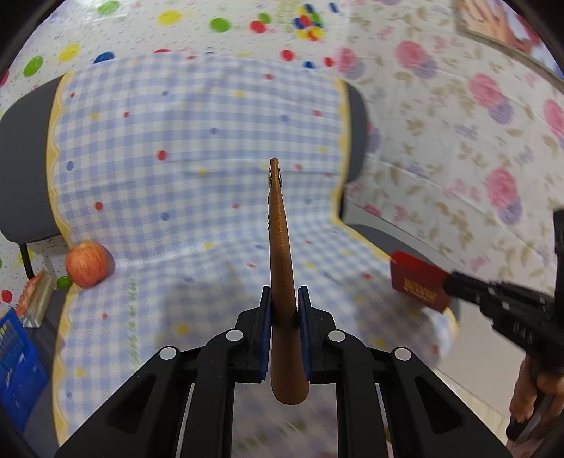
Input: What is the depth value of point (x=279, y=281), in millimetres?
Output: Roughly 116 millimetres.
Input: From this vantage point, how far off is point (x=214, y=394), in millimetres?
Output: Roughly 49 millimetres.
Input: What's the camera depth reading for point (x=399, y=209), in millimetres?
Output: Roughly 621 millimetres.
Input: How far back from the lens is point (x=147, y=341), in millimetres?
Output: Roughly 187 millimetres.
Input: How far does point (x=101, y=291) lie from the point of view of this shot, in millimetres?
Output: Roughly 234 millimetres.
